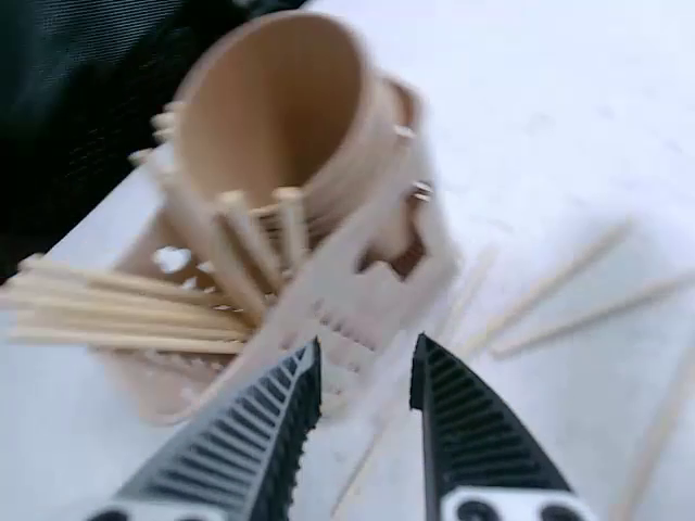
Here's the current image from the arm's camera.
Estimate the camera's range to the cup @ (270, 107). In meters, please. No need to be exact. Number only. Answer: 0.19
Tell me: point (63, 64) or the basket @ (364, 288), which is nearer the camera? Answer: basket @ (364, 288)
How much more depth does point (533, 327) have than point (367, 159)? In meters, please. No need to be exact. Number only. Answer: 0.14
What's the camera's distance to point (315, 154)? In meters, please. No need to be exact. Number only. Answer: 0.21
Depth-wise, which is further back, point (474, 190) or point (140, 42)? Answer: point (140, 42)
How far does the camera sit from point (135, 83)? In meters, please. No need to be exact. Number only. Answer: 0.64
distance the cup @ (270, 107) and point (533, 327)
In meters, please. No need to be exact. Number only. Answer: 0.20
